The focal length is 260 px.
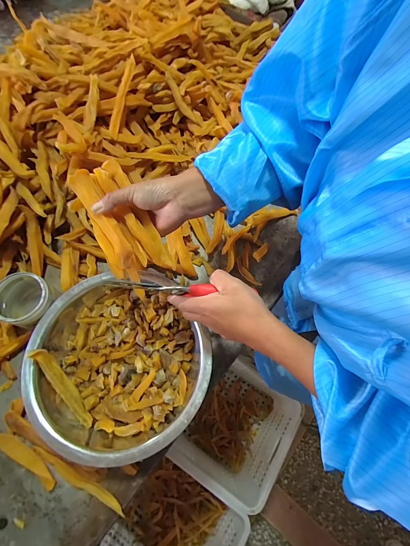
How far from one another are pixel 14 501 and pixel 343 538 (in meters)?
1.170

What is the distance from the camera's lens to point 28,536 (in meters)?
0.372

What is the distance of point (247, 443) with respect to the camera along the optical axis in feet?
3.491

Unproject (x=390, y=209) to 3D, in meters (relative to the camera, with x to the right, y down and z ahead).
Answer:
(0.118, -0.041, 0.168)

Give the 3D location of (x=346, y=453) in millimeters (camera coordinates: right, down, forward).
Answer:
(132, 169, 247)

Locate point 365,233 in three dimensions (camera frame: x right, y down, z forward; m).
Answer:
(0.111, -0.027, 0.183)

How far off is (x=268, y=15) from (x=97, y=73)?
2.458 ft

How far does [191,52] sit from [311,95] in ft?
1.836

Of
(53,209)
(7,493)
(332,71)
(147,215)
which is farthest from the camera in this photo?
(53,209)

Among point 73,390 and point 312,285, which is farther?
point 73,390

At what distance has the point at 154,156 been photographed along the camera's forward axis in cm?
55.9

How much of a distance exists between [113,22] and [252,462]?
1449 millimetres

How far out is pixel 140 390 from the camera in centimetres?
40.5

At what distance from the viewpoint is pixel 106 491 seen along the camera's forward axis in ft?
1.256

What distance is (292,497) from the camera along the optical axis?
1008mm

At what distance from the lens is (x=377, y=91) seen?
7.64 inches

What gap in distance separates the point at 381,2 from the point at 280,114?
11.5 centimetres

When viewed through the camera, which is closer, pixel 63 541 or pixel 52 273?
pixel 63 541

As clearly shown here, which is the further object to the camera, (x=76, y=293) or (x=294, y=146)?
(x=76, y=293)

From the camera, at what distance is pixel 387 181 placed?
16.6 centimetres

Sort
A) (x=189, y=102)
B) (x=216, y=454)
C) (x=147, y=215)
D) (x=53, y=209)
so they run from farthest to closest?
1. (x=216, y=454)
2. (x=189, y=102)
3. (x=53, y=209)
4. (x=147, y=215)

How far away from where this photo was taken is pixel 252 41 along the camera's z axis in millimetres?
783

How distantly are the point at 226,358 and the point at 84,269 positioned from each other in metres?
0.323
